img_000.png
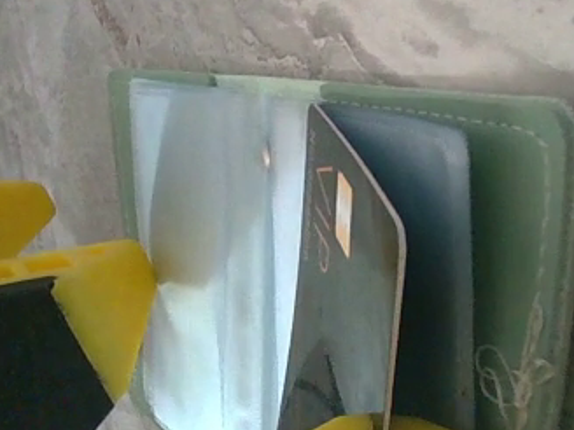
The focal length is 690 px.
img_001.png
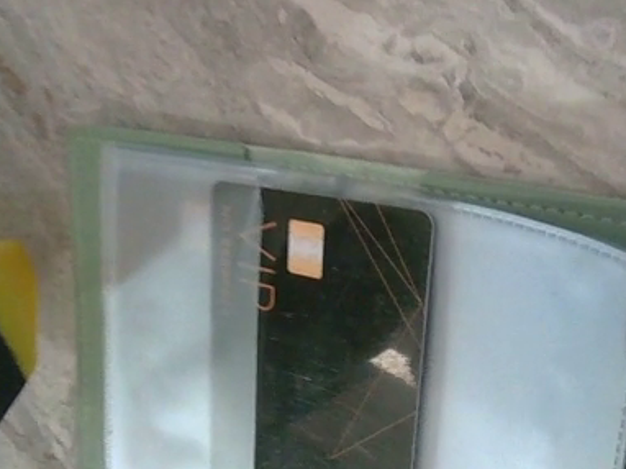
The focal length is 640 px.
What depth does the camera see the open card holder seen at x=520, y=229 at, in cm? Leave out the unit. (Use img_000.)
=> 8.3
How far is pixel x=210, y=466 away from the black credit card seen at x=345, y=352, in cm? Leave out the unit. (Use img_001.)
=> 5.8
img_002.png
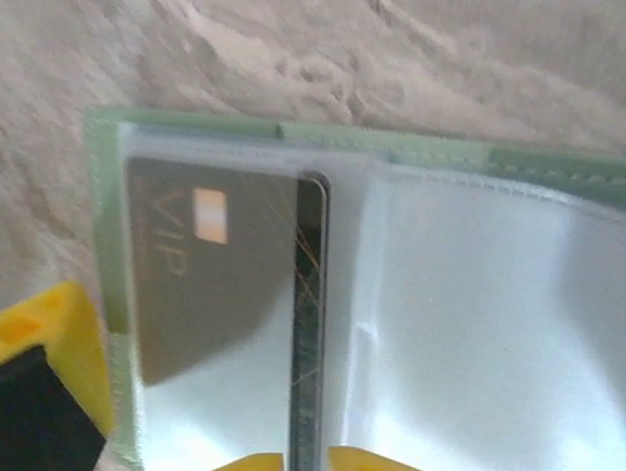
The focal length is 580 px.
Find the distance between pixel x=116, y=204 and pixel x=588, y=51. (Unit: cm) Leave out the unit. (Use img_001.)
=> 12.8
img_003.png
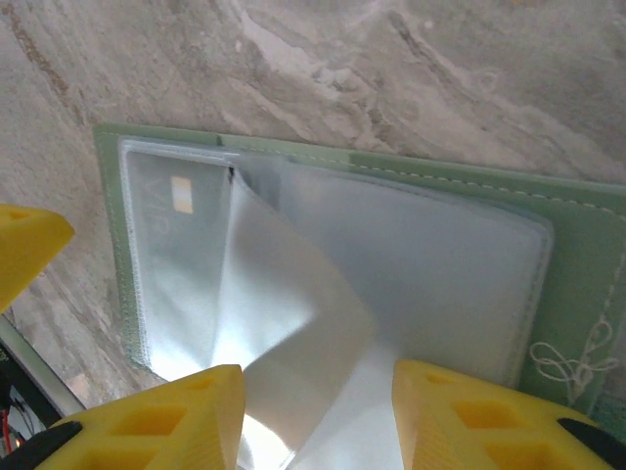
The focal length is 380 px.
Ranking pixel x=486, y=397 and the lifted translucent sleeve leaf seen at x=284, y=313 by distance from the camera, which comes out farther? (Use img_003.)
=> lifted translucent sleeve leaf seen at x=284, y=313
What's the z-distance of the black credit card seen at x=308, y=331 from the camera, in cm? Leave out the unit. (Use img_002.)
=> 11.8
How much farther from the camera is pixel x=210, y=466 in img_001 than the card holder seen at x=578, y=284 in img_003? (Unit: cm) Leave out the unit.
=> 9.3
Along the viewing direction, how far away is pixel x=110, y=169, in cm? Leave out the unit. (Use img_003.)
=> 14.9
